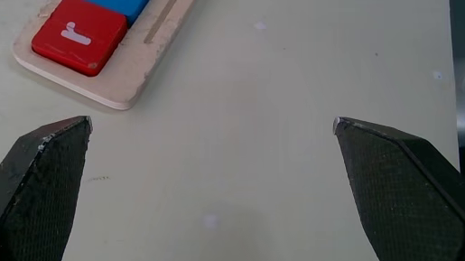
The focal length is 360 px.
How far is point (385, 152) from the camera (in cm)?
7.7
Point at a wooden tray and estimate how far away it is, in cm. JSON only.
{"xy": [118, 85], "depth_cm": 14.9}
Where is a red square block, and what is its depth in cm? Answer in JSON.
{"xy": [79, 37], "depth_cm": 15.3}
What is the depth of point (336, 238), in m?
0.132
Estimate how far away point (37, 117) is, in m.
0.145
